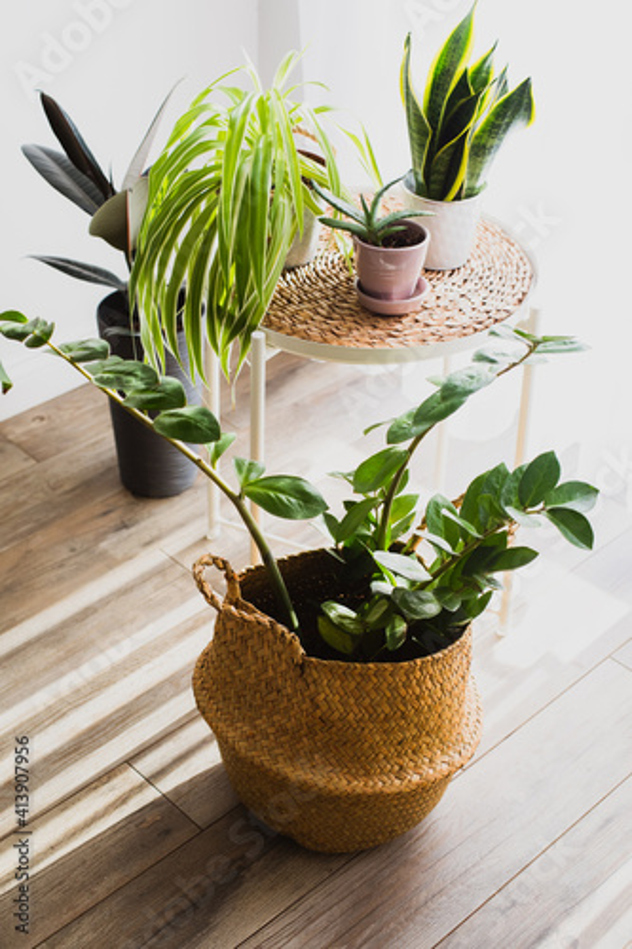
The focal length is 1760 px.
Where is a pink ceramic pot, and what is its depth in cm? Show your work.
Pixel: (391, 266)
Opposite edges: (361, 289), (429, 236)
Size in pixels = sqrt((429 - 361)**2 + (289 - 236)**2) = 86 px
Actual size ~ 11.6 cm
Depth = focal length * actual size / size in pixels = 1760 * 11.6 / 86 = 237.4 cm
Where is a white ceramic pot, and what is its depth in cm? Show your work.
Pixel: (446, 226)
Opposite edges: (408, 173), (464, 262)
Size in pixels = sqrt((464 - 408)**2 + (262 - 173)**2) = 105 px
Actual size ~ 14.6 cm
Depth = focal length * actual size / size in pixels = 1760 * 14.6 / 105 = 244.7 cm
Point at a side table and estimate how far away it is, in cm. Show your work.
Pixel: (378, 338)
Opposite edges: (211, 380), (534, 278)
Size in pixels = sqrt((534 - 211)**2 + (380 - 278)**2) = 339 px
Actual size ~ 46.3 cm
Depth = focal length * actual size / size in pixels = 1760 * 46.3 / 339 = 240.4 cm
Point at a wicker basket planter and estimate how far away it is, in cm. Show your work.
Pixel: (327, 718)
Opposite edges: (194, 570), (437, 801)
Size in pixels = sqrt((437 - 194)**2 + (801 - 570)**2) = 335 px
Actual size ~ 42.0 cm
Depth = focal length * actual size / size in pixels = 1760 * 42.0 / 335 = 220.7 cm
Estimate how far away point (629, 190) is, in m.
2.631
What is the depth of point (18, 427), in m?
3.137
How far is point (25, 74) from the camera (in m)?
2.882
